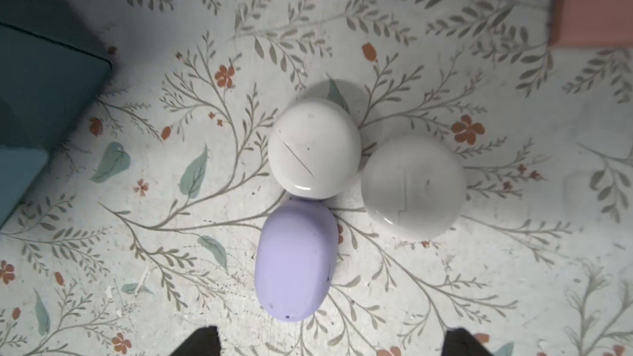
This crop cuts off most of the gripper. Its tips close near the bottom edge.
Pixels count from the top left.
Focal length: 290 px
**Which is the shorter reach from the fingertips, the pink chip or the white case at 313,148? Reply in plain English.**
The white case is the nearer one.

**I need to know whether the lilac earphone case at 296,259 is less than 100 millimeters from the hand's fingertips. Write 1 for yes and 0 for no.**
1

